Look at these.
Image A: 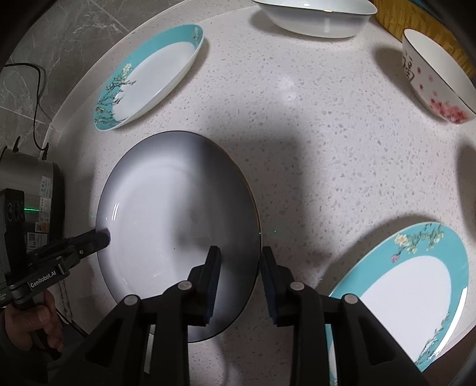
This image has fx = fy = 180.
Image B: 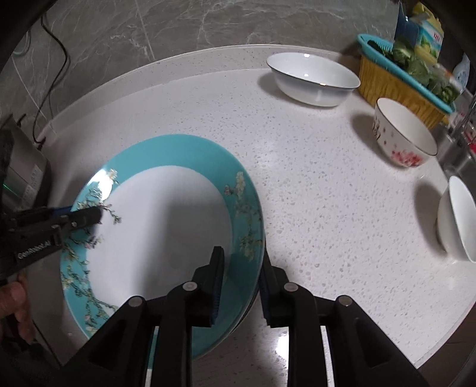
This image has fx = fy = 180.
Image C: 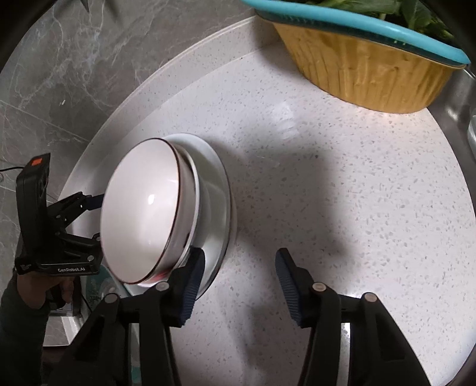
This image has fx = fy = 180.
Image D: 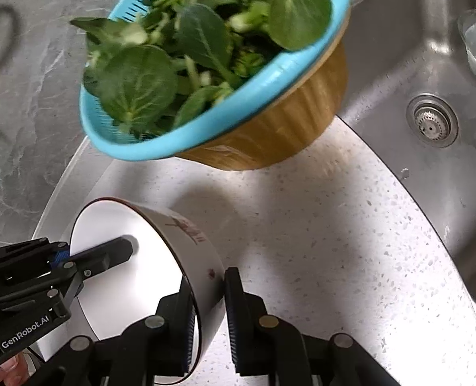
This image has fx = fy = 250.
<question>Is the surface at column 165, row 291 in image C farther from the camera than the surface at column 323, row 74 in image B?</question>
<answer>no</answer>
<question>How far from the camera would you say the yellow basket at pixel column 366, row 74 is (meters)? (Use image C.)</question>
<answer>around 0.09 m</answer>
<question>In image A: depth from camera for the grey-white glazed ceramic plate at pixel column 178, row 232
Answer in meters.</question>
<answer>around 0.16 m</answer>
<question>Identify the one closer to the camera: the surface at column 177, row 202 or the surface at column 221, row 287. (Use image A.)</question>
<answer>the surface at column 221, row 287</answer>
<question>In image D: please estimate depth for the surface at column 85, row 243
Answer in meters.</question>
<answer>around 0.15 m</answer>
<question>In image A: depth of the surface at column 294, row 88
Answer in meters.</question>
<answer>around 0.14 m</answer>
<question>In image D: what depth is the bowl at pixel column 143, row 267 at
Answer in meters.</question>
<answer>around 0.17 m</answer>
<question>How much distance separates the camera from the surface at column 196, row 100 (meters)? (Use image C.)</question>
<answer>around 0.25 m</answer>
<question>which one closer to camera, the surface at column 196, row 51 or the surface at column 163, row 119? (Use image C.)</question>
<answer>the surface at column 196, row 51</answer>
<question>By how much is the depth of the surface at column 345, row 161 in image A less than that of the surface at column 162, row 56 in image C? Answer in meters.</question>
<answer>0.09 m</answer>
